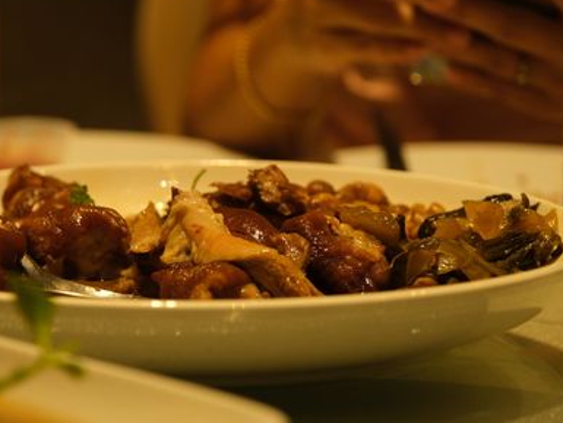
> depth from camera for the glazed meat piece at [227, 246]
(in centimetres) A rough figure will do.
Maybe 64 centimetres.
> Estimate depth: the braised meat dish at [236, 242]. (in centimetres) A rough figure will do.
I'd estimate 64 centimetres.
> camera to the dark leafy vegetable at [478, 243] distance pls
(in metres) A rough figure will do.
About 0.68 metres.
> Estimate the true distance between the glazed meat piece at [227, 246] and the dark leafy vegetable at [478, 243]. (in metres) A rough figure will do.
Approximately 0.10 metres.
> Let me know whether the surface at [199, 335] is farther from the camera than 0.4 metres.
yes
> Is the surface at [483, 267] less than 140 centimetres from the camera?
yes
